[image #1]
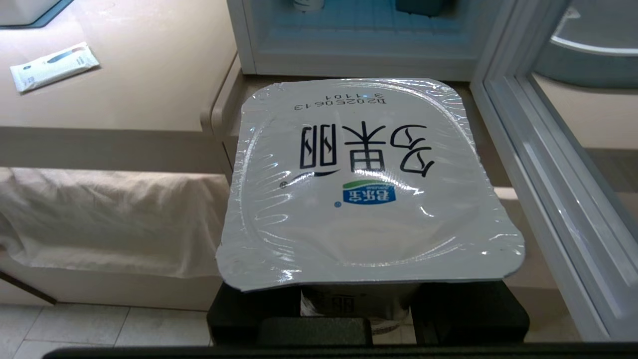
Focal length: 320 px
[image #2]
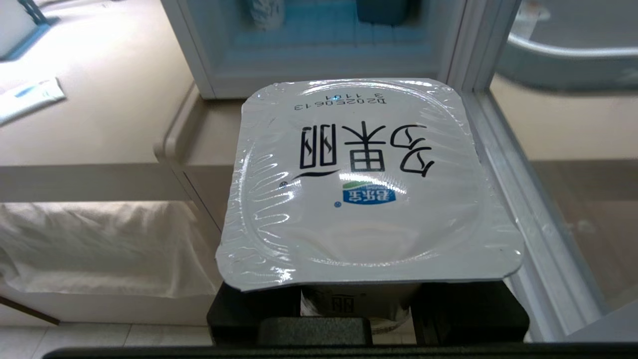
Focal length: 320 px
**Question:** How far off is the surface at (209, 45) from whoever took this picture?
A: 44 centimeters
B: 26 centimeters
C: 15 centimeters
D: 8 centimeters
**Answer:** A

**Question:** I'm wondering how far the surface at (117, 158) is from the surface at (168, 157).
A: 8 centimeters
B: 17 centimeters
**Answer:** A

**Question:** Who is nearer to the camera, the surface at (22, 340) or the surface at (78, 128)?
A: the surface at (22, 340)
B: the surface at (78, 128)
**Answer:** B

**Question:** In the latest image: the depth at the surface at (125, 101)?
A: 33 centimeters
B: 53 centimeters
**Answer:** B

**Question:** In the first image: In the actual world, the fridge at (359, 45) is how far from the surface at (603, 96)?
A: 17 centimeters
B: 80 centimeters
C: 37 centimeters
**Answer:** C

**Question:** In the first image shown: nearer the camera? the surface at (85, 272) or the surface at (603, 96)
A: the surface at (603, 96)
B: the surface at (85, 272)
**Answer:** A

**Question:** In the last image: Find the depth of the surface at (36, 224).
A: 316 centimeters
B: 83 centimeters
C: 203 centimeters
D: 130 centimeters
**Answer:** B

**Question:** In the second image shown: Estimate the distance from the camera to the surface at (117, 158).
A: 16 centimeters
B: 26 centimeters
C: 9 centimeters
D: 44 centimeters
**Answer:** D

